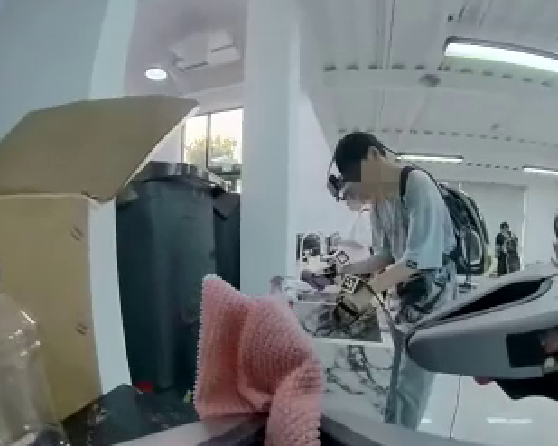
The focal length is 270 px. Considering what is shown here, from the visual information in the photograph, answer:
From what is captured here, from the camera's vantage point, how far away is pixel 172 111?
43.7cm

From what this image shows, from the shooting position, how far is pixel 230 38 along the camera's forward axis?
3.161 metres

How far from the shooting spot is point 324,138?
12.555 ft

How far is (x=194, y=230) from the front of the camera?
966 mm

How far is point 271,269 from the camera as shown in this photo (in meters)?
1.249

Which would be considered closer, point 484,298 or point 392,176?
point 484,298

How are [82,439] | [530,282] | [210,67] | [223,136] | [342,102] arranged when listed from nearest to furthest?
[530,282]
[82,439]
[342,102]
[210,67]
[223,136]

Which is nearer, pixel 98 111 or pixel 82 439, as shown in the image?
pixel 82 439

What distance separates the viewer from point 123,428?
0.803 ft

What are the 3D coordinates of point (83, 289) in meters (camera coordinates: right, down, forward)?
(-0.238, 0.071, 0.286)

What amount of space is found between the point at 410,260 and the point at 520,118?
12.599 ft

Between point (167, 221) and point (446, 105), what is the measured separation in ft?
12.241

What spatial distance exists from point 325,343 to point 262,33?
147.5cm

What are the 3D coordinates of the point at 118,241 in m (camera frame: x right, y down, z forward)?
(-0.487, 0.040, 0.770)

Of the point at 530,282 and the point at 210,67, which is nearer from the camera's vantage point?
the point at 530,282

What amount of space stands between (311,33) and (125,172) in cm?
241.0

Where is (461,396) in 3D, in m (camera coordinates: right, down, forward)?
(1.335, 1.193, 1.481)

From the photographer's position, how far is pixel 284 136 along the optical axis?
126.6cm

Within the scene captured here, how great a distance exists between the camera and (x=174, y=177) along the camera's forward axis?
85.4cm

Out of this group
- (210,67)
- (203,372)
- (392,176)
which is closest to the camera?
(203,372)

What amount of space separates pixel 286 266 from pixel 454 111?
11.467ft

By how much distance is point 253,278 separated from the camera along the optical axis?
1268 mm

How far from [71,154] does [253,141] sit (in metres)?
0.972
